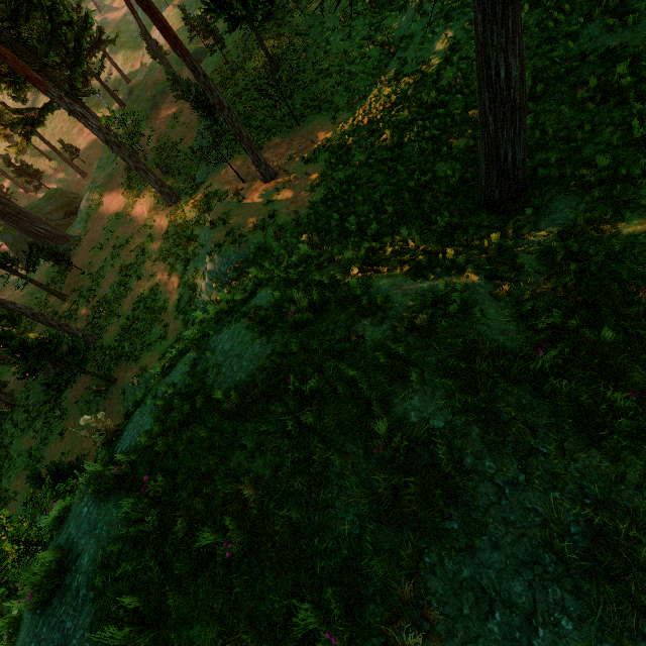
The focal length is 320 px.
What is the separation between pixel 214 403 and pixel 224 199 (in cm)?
1716

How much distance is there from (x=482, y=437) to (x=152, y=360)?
18345 mm

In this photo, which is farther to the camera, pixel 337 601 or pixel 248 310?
pixel 248 310

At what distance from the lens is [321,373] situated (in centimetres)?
447

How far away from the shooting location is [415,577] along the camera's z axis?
2744 mm

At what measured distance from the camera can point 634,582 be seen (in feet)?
7.47

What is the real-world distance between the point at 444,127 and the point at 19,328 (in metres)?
27.2

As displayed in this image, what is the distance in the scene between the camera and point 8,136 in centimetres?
4691

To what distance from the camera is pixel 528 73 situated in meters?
9.22

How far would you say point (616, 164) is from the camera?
664cm

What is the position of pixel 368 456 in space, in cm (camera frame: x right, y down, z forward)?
(50, 145, 350)

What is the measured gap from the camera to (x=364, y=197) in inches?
455

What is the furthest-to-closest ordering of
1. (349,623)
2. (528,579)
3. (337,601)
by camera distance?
(337,601) > (349,623) > (528,579)

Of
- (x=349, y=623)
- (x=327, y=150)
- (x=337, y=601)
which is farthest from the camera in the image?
(x=327, y=150)

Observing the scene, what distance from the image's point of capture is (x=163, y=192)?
24.4m

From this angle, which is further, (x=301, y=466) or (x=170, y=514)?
(x=170, y=514)

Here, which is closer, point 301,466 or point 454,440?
point 454,440

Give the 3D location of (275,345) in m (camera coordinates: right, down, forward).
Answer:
(-0.78, 0.37, 5.26)

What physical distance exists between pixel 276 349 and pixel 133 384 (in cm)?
1486

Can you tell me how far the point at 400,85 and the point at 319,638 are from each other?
1684 centimetres

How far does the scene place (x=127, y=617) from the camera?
11.2 ft

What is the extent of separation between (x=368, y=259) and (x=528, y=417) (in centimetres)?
471

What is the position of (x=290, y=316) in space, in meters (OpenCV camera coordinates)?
(-0.56, -0.11, 5.48)
